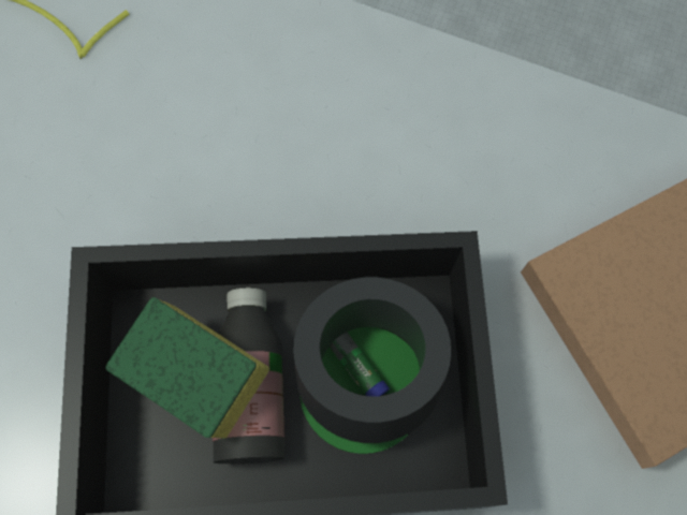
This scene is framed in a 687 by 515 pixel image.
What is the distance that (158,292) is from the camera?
66.2cm

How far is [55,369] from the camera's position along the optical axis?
644mm

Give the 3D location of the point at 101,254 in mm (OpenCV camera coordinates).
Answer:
(-176, -2, 596)

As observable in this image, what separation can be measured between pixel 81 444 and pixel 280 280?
19.6 cm

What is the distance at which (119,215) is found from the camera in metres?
0.687

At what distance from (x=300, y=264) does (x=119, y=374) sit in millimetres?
154

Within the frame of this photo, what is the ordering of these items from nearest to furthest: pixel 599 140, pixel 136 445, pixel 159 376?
1. pixel 159 376
2. pixel 136 445
3. pixel 599 140

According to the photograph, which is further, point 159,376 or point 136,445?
point 136,445

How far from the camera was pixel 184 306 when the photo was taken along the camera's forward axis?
2.162 ft

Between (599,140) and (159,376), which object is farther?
(599,140)

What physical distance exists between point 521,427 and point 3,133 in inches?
19.74

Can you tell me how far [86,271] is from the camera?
59.2cm

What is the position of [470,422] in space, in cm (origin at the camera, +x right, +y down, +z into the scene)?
(9.6, 12.4, 60.2)

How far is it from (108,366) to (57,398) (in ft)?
0.321

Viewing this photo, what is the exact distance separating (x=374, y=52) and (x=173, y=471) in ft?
1.330

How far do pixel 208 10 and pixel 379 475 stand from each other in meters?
0.446

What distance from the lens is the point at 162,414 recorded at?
2.070ft

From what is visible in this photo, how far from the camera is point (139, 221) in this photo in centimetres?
68.5

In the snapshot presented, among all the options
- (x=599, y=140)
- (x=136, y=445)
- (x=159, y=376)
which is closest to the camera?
(x=159, y=376)

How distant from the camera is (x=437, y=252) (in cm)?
61.3

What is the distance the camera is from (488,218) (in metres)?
0.692

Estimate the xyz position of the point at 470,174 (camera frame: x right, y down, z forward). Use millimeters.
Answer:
(112, -73, 705)
